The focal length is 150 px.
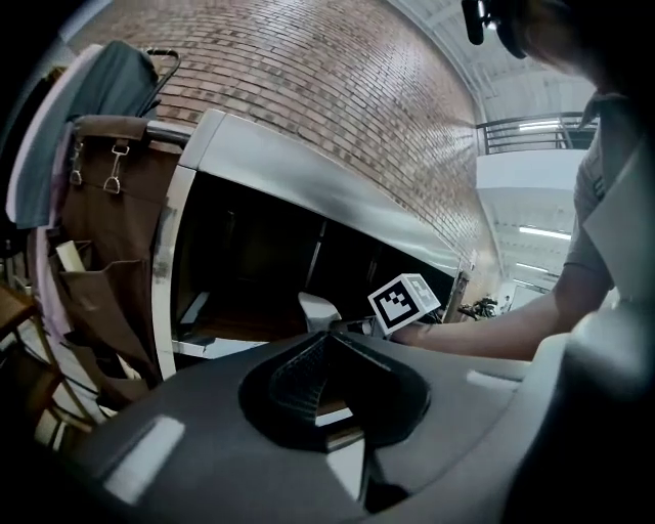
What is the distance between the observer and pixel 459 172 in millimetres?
1300

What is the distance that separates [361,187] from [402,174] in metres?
0.973

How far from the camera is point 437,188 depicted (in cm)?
113.7

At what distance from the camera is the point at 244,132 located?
13.3 cm

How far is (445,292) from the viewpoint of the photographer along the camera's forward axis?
1.600ft

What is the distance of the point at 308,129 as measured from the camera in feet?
2.005

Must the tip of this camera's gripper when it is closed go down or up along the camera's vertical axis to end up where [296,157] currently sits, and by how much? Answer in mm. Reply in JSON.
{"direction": "up", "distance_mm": 182}

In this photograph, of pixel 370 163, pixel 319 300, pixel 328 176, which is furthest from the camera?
pixel 370 163

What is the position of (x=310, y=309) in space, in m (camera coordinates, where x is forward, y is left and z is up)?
(0.373, 0.047, -0.123)

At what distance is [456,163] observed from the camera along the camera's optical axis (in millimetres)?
1259

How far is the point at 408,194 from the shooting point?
3.232 feet

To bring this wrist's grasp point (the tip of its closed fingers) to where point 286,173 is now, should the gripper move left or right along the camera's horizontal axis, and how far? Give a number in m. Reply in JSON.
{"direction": "left", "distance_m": 0.061}

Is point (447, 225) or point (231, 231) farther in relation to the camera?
point (447, 225)

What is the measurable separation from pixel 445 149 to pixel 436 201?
0.631 m

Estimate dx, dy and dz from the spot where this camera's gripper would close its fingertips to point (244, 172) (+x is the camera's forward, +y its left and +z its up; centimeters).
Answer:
(3.7, 10.4, 15.3)

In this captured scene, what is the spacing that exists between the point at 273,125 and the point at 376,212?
2.283 ft

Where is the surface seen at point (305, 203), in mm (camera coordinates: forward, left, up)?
(188, 31, 73)

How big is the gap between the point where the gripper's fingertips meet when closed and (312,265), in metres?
0.582

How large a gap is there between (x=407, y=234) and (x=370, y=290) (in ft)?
2.007

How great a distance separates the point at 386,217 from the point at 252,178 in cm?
21.4

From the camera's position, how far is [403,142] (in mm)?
880

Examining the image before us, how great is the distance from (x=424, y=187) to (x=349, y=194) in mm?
1214

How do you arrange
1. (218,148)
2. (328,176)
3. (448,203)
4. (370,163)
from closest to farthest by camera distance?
(218,148)
(328,176)
(370,163)
(448,203)

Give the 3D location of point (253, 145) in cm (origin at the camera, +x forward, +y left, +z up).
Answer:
(14.3, 8.8, 13.3)

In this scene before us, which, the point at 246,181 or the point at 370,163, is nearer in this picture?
the point at 246,181

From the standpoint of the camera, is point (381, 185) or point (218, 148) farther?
point (381, 185)

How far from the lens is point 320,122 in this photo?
2.052 ft
